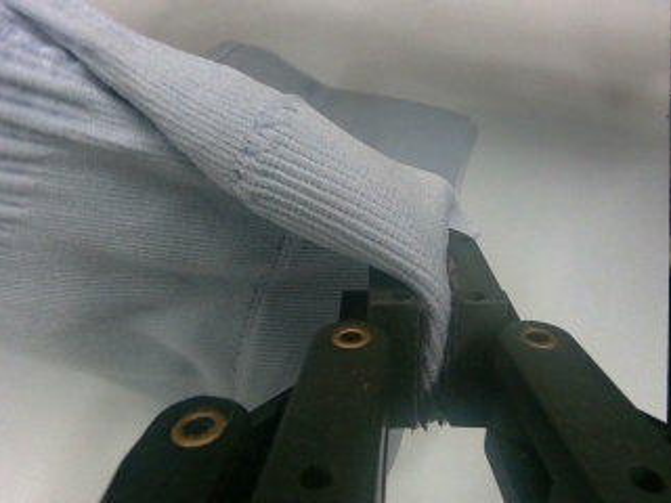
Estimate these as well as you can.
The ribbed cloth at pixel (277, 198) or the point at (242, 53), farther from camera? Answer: The point at (242, 53).
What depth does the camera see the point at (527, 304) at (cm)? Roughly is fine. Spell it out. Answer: Nineteen centimetres.
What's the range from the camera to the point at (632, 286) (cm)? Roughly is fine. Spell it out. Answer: Twenty centimetres.
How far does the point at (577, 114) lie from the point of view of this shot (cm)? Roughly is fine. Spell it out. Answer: Twenty-four centimetres.
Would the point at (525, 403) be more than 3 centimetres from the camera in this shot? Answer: Yes.
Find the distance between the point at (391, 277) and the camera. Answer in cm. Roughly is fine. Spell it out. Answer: Nine centimetres.
